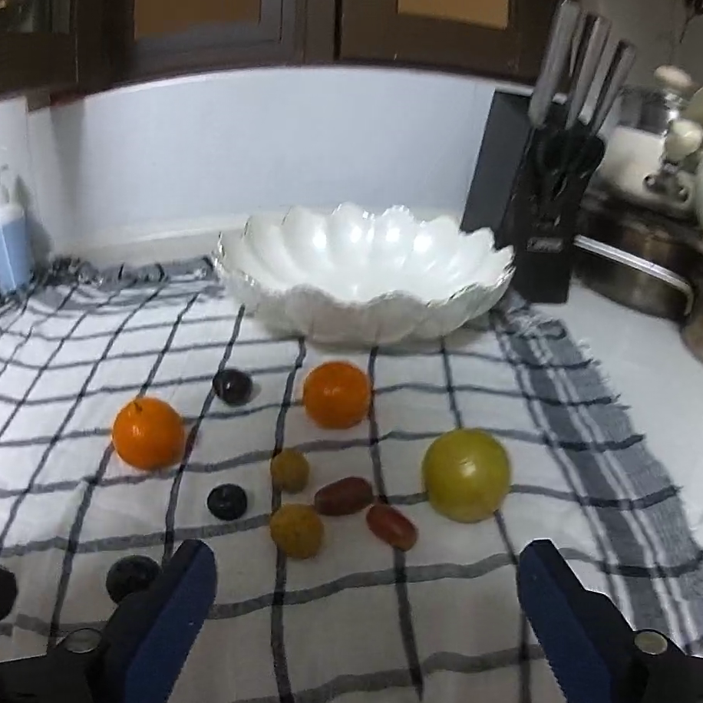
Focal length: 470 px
Prompt: Not the length, the width: how wide is the green round fruit at pixel (x=464, y=472), in centimetres?
Response: 4.6 cm.

Prompt: Tell me how far it is between the white scalloped ceramic bowl at pixel (x=344, y=278) and the green round fruit at pixel (x=464, y=472). In centimetres, please.
Response: 33.7 cm.

Prompt: Depth estimate for the green round fruit at pixel (x=464, y=472), please. In centimetres, please.
Response: 23.1 cm.

